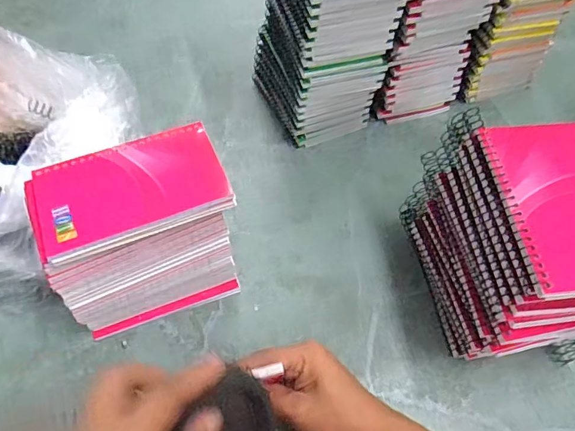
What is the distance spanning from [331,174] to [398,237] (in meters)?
0.102

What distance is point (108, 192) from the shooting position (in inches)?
13.79

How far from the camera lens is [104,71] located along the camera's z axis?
0.462 m

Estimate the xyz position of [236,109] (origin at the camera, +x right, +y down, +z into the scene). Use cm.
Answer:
(-5.9, -12.4, 56.9)

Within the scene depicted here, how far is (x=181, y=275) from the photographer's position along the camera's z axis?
0.403m

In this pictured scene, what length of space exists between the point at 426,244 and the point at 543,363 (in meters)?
0.141

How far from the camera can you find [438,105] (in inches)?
22.21

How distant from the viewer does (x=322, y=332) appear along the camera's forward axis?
0.419 metres

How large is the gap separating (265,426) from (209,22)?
536 mm

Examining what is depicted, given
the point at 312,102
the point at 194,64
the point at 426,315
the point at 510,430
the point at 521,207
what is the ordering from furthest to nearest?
the point at 194,64
the point at 312,102
the point at 426,315
the point at 510,430
the point at 521,207

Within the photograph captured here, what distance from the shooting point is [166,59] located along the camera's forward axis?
61.6 centimetres

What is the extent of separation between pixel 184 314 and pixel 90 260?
0.115 meters

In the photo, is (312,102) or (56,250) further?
(312,102)

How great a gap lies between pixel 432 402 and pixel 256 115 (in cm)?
35.6

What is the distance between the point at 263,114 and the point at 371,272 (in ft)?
0.765

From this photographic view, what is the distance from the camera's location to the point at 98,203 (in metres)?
0.345

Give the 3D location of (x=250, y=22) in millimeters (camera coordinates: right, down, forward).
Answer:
(-49, -258, 648)

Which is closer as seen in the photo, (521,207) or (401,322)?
(521,207)

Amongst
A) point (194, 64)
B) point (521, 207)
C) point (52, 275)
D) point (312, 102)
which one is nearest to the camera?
point (521, 207)

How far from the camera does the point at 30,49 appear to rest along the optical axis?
1.583ft

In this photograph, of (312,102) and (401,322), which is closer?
(401,322)

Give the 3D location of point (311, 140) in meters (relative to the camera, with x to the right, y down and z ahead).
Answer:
(0.028, -0.084, 0.535)

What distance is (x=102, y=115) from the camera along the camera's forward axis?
439 mm
